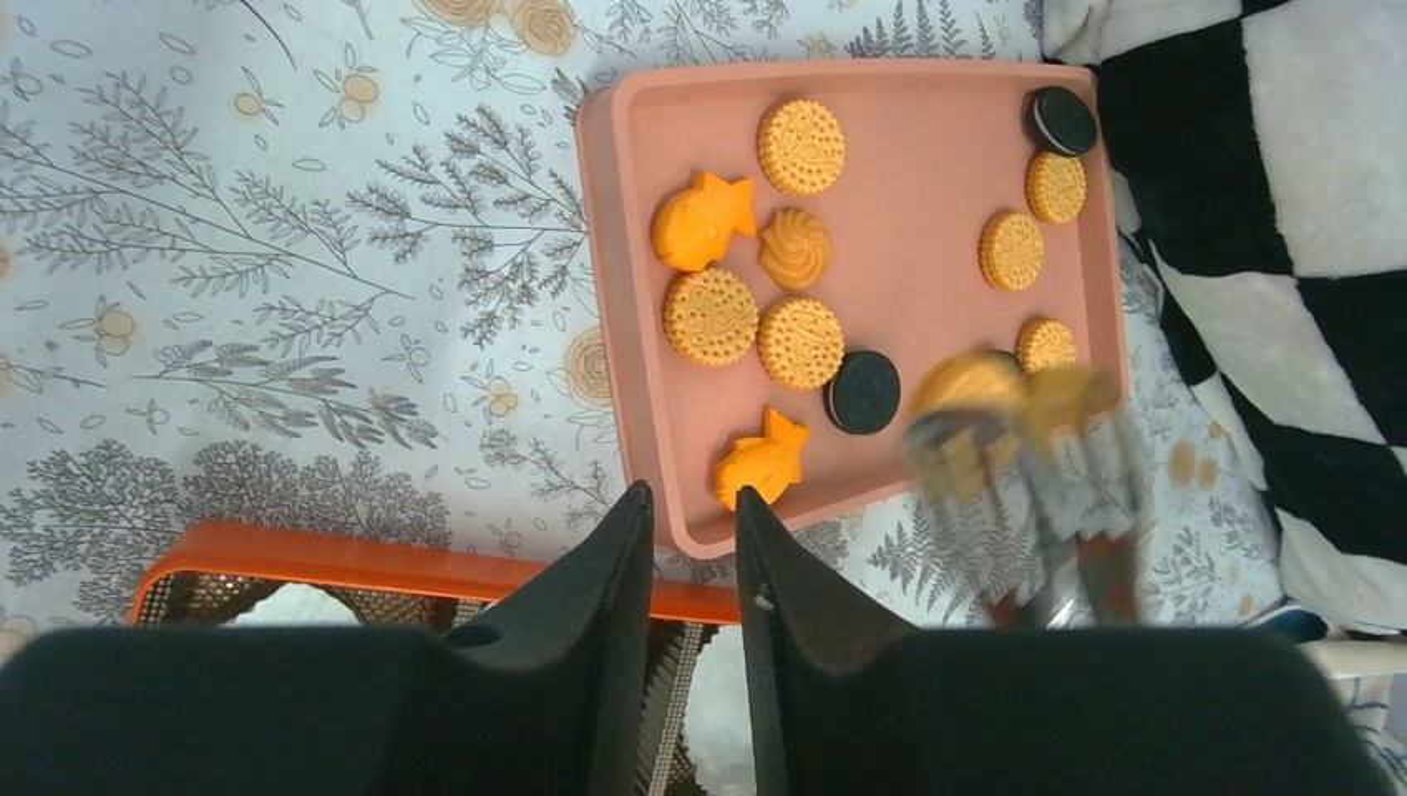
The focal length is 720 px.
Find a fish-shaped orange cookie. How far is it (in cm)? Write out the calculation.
Position in the image: (705, 211)
Endpoints: (685, 191), (726, 249)
Span in the image = sqrt((726 - 685)**2 + (249 - 191)**2) = 71 px
True span ~ 3.3 cm
Distance from the camera = focal length * true span / span in the image = 720 * 3.3 / 71 = 33.5 cm
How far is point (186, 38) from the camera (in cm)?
26.7
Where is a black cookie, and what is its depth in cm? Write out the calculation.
Position in the image: (861, 390)
Endpoints: (842, 430), (887, 358)
Span in the image = sqrt((887 - 842)**2 + (430 - 358)**2) = 85 px
True span ~ 4.7 cm
Distance from the camera = focal length * true span / span in the image = 720 * 4.7 / 85 = 39.8 cm
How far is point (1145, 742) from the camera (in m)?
0.030
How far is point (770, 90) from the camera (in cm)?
35.2
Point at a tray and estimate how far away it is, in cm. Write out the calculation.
Position in the image: (939, 148)
Endpoints: (830, 61), (889, 495)
Span in the image = sqrt((889 - 830)**2 + (495 - 61)**2) = 438 px
True span ~ 22.6 cm
Distance from the camera = focal length * true span / span in the image = 720 * 22.6 / 438 = 37.2 cm
